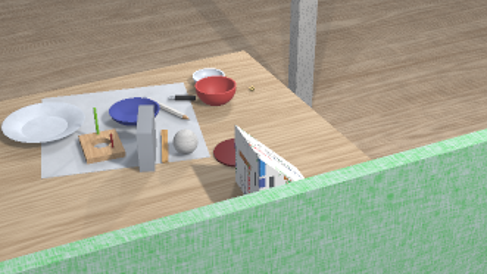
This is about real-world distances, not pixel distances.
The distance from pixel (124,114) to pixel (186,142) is 19.8 centimeters.
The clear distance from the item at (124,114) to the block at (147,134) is 3.8 centimeters.
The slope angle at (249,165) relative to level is 90°.
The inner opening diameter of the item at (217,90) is 7.3 centimeters.
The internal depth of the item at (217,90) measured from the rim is 3.0 centimeters.
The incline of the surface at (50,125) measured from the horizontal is 0°.
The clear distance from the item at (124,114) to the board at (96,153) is 1.5 centimeters.
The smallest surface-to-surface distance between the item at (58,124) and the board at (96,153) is 1.0 centimeters.
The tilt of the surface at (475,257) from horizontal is 90°.
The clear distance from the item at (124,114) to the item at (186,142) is 8.6 centimeters.
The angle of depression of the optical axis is 31°.
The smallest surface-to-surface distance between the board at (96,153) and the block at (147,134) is 2.6 centimeters.
